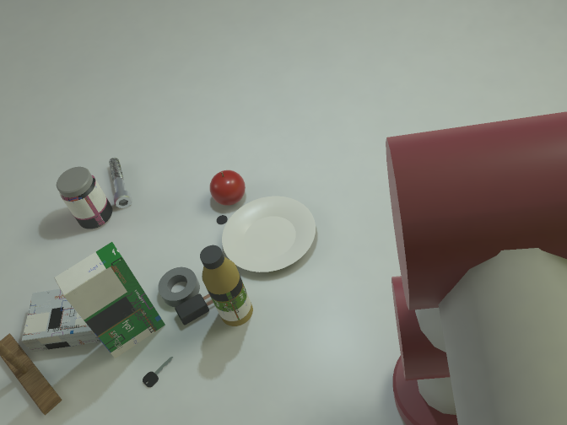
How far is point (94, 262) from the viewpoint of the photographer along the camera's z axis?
2.697 ft

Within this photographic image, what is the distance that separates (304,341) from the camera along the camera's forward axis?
0.89m

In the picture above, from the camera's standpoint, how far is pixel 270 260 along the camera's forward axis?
0.98 metres

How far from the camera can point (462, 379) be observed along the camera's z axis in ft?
1.15

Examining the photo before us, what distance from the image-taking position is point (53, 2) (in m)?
1.65

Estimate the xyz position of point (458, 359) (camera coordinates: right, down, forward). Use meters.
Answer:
(0.096, 0.081, 0.355)

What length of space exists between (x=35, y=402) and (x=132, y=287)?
0.743ft

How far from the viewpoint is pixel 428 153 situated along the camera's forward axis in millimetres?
365

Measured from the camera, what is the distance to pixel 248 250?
100.7 centimetres

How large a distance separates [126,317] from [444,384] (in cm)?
44.0

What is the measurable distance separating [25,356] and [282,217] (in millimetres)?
448

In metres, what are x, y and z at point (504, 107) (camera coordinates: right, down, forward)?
(0.380, -0.180, 1.111)

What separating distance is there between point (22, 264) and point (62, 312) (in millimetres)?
181

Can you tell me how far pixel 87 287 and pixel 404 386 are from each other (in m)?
0.42

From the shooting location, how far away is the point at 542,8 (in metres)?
1.26

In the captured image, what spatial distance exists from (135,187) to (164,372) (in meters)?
0.38

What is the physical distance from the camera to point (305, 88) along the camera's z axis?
1.24 meters

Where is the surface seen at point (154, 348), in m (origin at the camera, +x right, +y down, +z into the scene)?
(-0.189, 0.200, 0.928)
